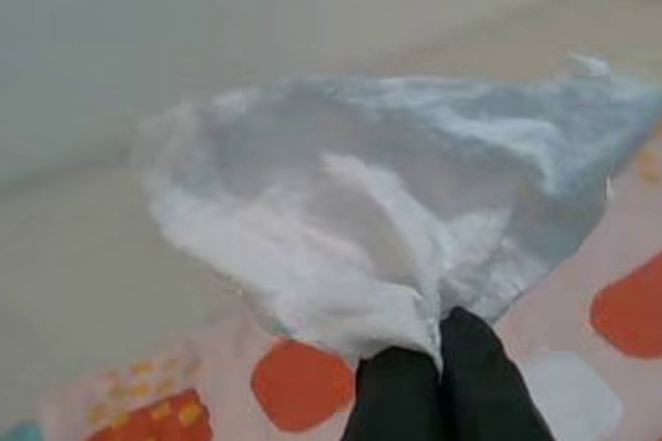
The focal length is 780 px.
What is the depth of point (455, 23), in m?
0.942
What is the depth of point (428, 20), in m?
0.924
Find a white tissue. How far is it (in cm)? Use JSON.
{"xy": [367, 206], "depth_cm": 11.2}
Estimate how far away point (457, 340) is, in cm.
9.7
